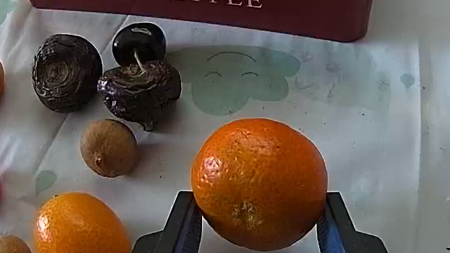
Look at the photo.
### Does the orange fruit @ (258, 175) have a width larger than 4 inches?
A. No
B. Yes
A. No

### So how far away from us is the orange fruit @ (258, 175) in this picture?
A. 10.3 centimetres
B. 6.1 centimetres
A. 10.3 centimetres

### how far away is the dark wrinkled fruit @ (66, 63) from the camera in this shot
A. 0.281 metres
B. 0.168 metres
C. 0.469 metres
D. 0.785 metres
B. 0.168 metres

